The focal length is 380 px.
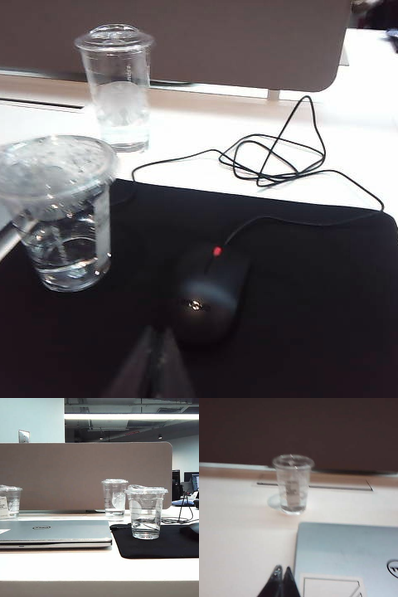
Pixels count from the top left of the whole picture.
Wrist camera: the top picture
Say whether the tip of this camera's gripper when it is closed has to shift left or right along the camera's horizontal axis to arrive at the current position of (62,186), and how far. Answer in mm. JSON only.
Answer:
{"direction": "left", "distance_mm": 82}

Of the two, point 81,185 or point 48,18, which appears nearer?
point 81,185

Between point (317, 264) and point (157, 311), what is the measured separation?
14.7 cm

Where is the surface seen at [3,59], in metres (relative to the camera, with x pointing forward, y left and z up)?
(0.781, 0.407, 0.288)

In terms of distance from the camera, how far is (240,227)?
0.38 meters

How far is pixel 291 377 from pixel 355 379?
1.64 inches

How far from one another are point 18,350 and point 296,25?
22.85 inches

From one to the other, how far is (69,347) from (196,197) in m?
0.21

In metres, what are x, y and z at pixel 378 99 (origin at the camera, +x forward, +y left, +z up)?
(0.702, -0.331, 0.183)

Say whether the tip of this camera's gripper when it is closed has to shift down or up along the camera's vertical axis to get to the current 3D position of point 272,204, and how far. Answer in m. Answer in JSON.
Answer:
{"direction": "up", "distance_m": 0.031}

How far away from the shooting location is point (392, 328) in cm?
28.3

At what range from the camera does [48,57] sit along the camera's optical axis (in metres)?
0.75

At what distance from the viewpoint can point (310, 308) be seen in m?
0.30

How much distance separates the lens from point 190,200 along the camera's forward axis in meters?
0.42

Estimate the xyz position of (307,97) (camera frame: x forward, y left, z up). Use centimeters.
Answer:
(70.4, -20.1, 18.9)

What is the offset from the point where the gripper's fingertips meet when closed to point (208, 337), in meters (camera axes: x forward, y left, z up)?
(0.161, -0.016, -0.057)

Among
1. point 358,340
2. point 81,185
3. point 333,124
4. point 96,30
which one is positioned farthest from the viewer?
point 333,124

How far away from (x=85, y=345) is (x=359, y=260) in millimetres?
241

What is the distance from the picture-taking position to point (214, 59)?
668 mm

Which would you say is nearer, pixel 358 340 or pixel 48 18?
pixel 358 340

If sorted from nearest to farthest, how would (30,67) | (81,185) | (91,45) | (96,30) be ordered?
(81,185)
(91,45)
(96,30)
(30,67)

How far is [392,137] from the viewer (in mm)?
569

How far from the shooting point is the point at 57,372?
0.25 meters

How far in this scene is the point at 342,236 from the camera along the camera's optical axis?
14.56 inches

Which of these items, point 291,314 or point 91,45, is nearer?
point 291,314

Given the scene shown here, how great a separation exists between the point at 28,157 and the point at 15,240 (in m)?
0.12

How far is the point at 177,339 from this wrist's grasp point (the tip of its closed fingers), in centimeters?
17.8
